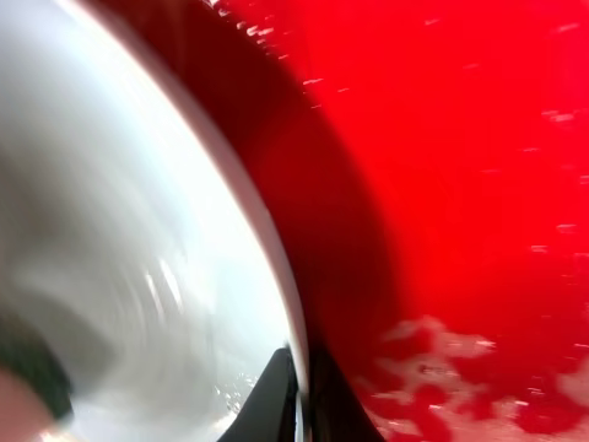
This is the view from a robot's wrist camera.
Input: What is the depth value of the spot at pixel 192,217? [centimeters]
Output: 9.1 cm.
Input: Give me the range from the camera to the spot at pixel 87,42. [centimeters]
Output: 8.4 cm.
Input: Looking at this photo, would you say the spot at pixel 53,194 is nearer to the camera than the spot at pixel 476,154?
Output: No.
Input: Compute the depth of the spot at pixel 551,291 in camera coordinates. [centimeters]
Output: 6.9 cm.
